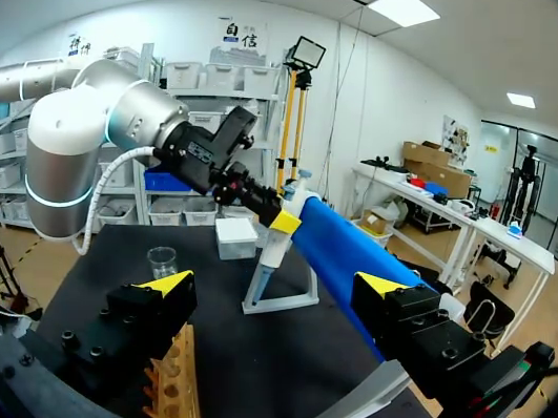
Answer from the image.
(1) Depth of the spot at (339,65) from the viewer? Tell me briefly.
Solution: The depth of the spot at (339,65) is 2.20 m.
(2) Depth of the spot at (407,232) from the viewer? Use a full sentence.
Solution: The spot at (407,232) appears at a camera distance of 2.66 m.
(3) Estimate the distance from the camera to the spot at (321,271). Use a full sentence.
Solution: From the viewpoint of this photo, the spot at (321,271) is 0.23 m away.
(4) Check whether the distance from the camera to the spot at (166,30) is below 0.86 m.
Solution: No
